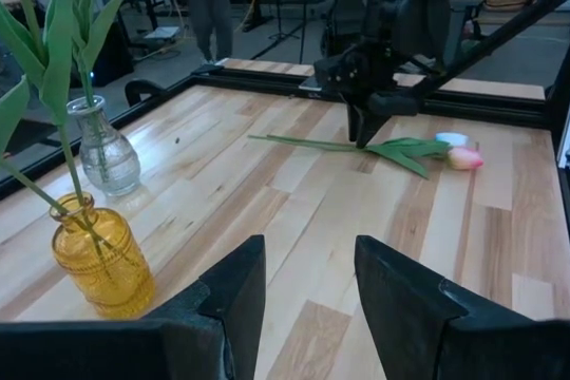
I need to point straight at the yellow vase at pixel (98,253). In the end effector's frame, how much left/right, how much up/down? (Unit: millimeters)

In the tool frame, pointing the fingers straight at the yellow vase at pixel (98,253) calls for a shift of 165 mm left and 93 mm down.

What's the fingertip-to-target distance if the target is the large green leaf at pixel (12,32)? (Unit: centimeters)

Estimated at 20.1 cm.

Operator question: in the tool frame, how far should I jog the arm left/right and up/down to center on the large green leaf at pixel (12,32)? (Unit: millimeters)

In the gripper frame, pointing the fingers straight at the large green leaf at pixel (12,32) calls for a shift of 154 mm left and 75 mm up.

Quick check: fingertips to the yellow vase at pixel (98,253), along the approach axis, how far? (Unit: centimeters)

15.9 cm forward.

